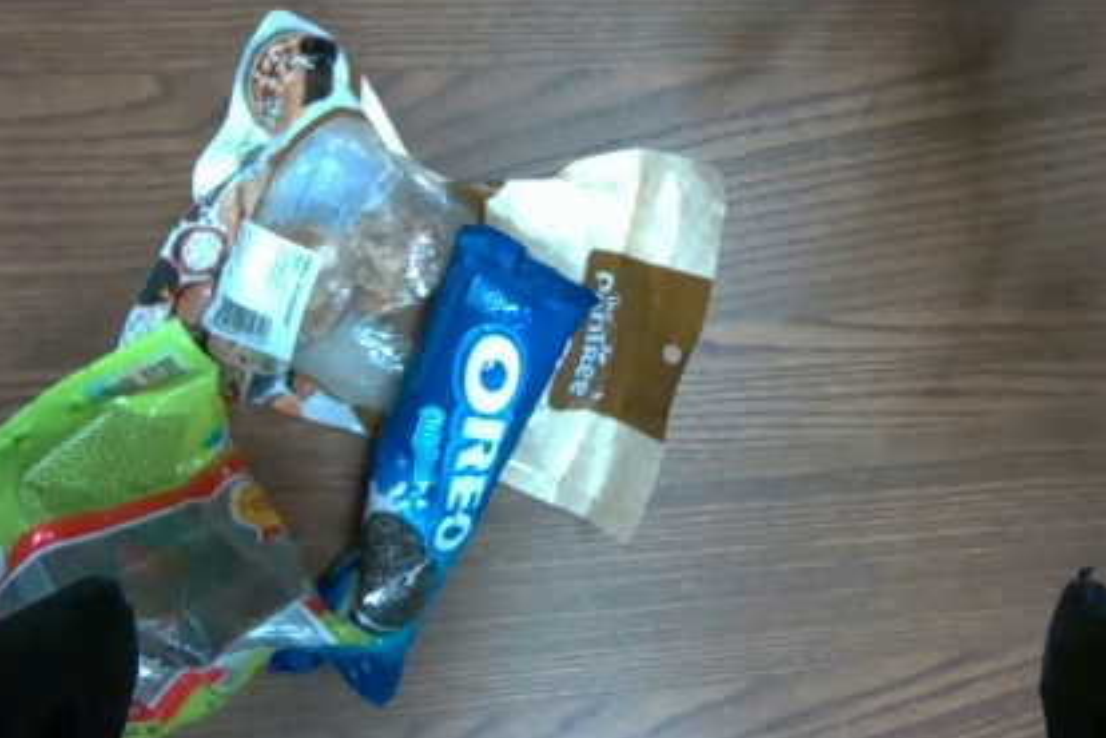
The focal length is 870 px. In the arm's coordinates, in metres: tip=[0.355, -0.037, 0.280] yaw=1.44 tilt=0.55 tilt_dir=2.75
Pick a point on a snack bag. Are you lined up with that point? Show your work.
Snack bag: pixel (102, 490)
Where the gripper would land: (475, 457)
Error right in the picture ≈ -0.132 m
Error up in the picture ≈ -0.013 m
Picture right, in the arm's axes = (cos(yaw), sin(yaw)) = (cos(1.44), sin(1.44)) = (0.130, 0.991)
Picture up, in the arm's axes = (-sin(yaw), cos(yaw)) = (-0.991, 0.130)
Move = error right × picture right + error up × picture up = -0.132 × (0.130, 0.991) + (-0.013) × (-0.991, 0.130) = (-0.004, -0.133) m
New position = tip + move = (0.355, -0.037) + (-0.004, -0.133) = (0.351, -0.170) m
Distance to move = √((-0.004)² + (-0.133)²) = 0.133 m
Lined up (within 0.02 m)? 0.133 ≥ 0.02, so no
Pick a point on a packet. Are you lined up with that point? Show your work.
Packet: pixel (351, 217)
Where the gripper would land: (475, 457)
Error right in the picture ≈ -0.048 m
Error up in the picture ≈ 0.089 m
Picture right, in the arm's axes = (cos(yaw), sin(yaw)) = (cos(1.44), sin(1.44)) = (0.130, 0.991)
Picture up, in the arm's axes = (-sin(yaw), cos(yaw)) = (-0.991, 0.130)
Move = error right × picture right + error up × picture up = -0.048 × (0.130, 0.991) + 0.089 × (-0.991, 0.130) = (-0.094, -0.036) m
New position = tip + move = (0.355, -0.037) + (-0.094, -0.036) = (0.261, -0.073) m
Distance to move = √((-0.094)² + (-0.036)²) = 0.101 m
Lined up (within 0.02 m)? 0.101 ≥ 0.02, so no
